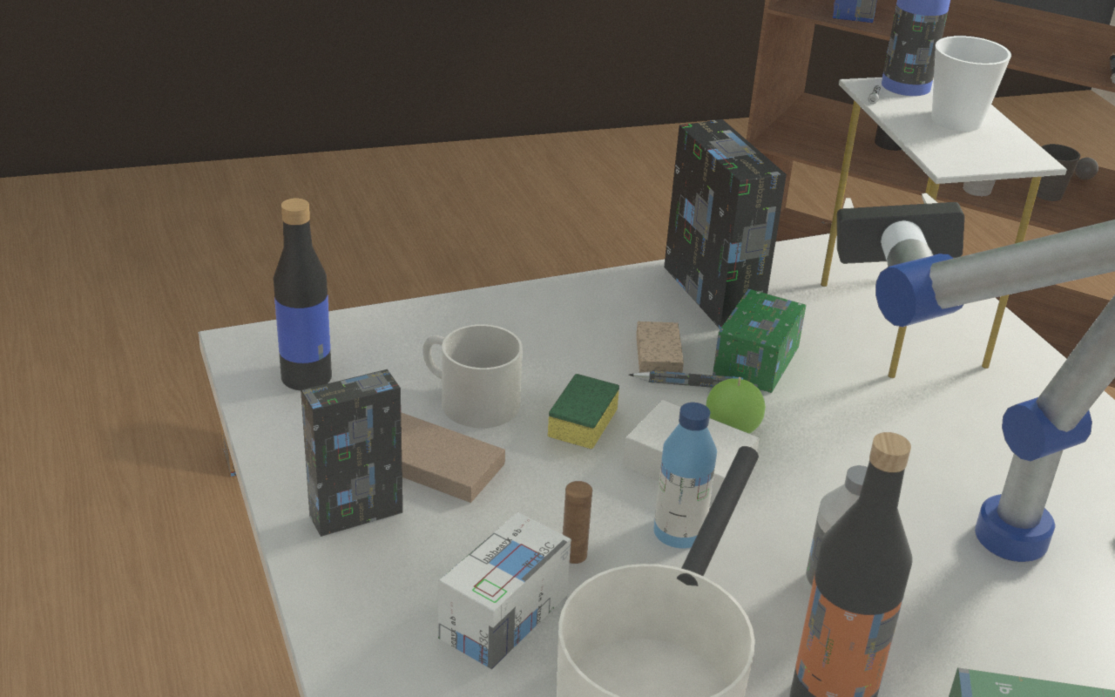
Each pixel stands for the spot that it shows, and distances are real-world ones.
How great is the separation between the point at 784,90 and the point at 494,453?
1336 mm

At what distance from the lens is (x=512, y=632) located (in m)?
1.277

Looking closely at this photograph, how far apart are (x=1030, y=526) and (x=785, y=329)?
1.246ft

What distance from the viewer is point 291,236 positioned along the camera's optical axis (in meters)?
1.514

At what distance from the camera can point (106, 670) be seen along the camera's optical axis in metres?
2.405

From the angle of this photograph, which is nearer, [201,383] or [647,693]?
[647,693]

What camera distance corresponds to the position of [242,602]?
255.6 centimetres

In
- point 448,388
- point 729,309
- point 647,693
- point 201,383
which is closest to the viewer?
point 647,693

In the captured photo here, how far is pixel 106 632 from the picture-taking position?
2.479 m

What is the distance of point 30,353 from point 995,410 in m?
2.327

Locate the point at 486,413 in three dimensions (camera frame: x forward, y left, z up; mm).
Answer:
(1559, 81, -74)

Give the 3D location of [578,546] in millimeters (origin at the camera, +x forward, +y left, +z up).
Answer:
(1378, -21, -199)

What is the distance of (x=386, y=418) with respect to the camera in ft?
4.473

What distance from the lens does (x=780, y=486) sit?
1.509 m

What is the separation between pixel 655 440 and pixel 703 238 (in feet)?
1.200

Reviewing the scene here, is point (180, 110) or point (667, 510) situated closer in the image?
point (667, 510)

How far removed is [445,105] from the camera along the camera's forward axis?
13.579ft
